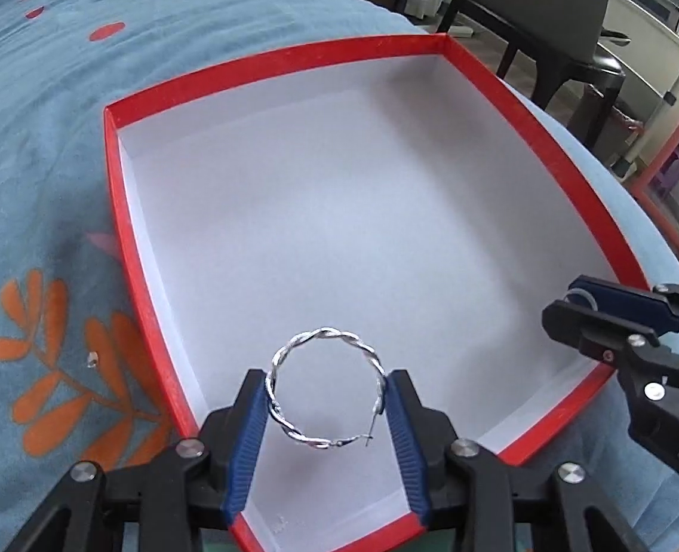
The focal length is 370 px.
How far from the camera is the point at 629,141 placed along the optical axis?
3.024 ft

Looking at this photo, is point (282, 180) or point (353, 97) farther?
point (353, 97)

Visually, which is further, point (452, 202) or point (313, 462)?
point (452, 202)

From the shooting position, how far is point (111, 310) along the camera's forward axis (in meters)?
0.132

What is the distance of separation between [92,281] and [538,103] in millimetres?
911

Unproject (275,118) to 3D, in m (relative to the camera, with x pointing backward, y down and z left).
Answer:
(-0.190, -0.088, 0.036)

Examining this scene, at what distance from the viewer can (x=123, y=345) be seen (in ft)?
0.414

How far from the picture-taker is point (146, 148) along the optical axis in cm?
16.5

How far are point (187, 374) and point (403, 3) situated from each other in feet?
6.393

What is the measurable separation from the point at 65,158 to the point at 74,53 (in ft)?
0.671

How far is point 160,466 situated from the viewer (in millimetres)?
64

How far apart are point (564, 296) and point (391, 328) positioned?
0.094 meters

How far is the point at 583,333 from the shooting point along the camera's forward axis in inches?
4.76

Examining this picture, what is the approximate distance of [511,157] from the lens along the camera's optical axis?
18.8 centimetres

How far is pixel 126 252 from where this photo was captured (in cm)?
10.8

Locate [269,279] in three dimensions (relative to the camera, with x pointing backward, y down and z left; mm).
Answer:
(-149, 2, 29)

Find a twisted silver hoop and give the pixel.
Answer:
(298, 343)

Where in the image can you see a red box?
(117, 162)

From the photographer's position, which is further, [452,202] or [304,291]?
[452,202]
